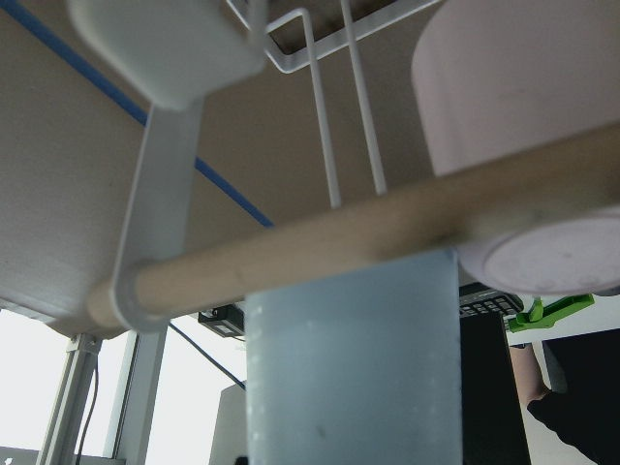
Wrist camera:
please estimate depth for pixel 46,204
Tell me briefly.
Approximately 36.8 cm.

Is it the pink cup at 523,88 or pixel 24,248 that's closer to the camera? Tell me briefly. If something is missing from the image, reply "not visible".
Going with the pink cup at 523,88.

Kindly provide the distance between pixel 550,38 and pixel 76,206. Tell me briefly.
About 36.2 cm apart.

